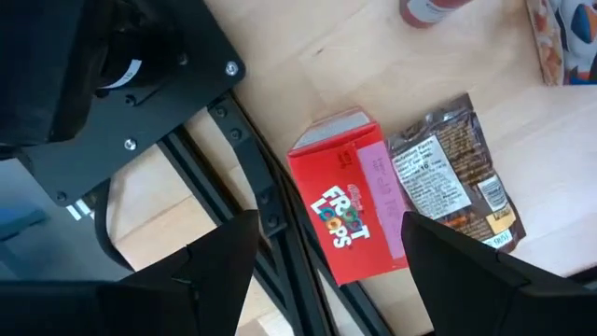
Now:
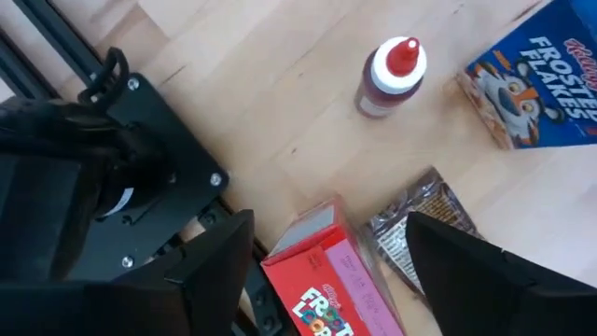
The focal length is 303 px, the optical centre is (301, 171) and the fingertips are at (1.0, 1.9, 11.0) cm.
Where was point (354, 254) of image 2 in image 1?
[388, 158]
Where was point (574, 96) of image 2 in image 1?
out of view
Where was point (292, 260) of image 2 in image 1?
[320, 155]
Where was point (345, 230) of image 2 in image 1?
[381, 131]
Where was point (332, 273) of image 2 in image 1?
[360, 174]
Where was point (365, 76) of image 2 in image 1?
out of view
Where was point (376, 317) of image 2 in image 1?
[395, 224]
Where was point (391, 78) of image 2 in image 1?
out of view
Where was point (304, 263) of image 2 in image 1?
[333, 159]
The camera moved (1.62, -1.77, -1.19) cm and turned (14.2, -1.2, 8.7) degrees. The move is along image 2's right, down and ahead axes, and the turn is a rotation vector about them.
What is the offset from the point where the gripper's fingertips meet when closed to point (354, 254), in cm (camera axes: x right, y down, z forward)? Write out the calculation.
Same point in image 1: (388, 158)
Lens distortion: small
Without the rotation = (388, 158) rotated by (-14.2, 1.2, -8.7) degrees = (399, 220)
Shift in x = 399 − 354 = 45 px
Pixels from centre = 399 − 301 = 98 px
Depth = (focal length × move right − pixels from centre × move ahead) / shift = (303 × 1.62 − 98 × (-1.19)) / 45 = (490.86 − (-116.62)) / 45 = 607.48 / 45 = 13.5 cm
Right of the camera = (x − centre x) × depth / focal length = (354 − 301) × 13.5 / 303 = 2.4 cm
Down from the camera = (y − centre y) × depth / focal length = (254 − 171) × 13.5 / 303 = 3.7 cm
Offset = (right, down, depth) − fingertips = (2.4, 3.7, 13.5) − (1.0, 1.9, 11.0) = (1.4, 1.8, 2.5) cm
Is that point where the fingertips would close? no
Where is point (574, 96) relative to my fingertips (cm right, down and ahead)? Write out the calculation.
Same point in image 1: out of view, so can't triangulate
Estimated depth ≈ 14.9 cm
Right of the camera ≈ 13.6 cm
Down from the camera ≈ -3.7 cm
Offset = (right, down, depth) − fingertips = (13.6, -3.7, 14.9) − (1.0, 1.9, 11.0) = (12.6, -5.6, 3.9) cm
Is that point where the fingertips would close? no
